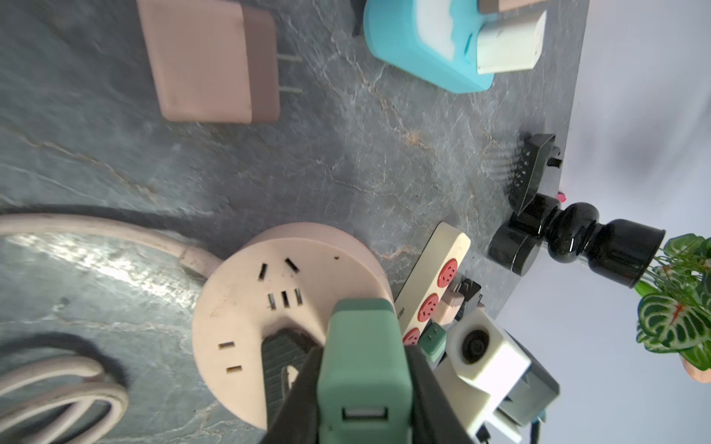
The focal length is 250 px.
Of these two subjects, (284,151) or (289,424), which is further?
(284,151)

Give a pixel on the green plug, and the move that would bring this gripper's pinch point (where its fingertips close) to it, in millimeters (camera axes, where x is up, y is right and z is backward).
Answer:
(362,331), offset (16, 1, 13)

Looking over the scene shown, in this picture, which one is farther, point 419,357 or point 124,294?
point 124,294

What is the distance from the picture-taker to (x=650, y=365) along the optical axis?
575 millimetres

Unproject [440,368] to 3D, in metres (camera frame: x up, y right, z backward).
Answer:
(-0.080, 0.047, -0.143)

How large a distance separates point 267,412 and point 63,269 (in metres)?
0.107

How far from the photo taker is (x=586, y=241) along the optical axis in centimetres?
39.4

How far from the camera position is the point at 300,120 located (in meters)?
0.150

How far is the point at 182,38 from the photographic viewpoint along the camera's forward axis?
3.47 inches

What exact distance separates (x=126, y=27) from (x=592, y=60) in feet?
1.941

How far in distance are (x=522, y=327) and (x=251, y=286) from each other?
824mm

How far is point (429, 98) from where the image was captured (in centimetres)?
21.3

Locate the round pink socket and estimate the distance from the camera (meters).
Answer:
[246, 308], 0.108 meters

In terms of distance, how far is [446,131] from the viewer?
244mm

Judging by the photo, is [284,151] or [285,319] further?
[284,151]

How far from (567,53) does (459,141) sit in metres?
0.260

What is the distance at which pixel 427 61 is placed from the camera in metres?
0.141

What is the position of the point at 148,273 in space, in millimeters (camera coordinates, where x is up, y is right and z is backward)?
(-27, -109, -129)

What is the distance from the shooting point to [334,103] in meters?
0.160
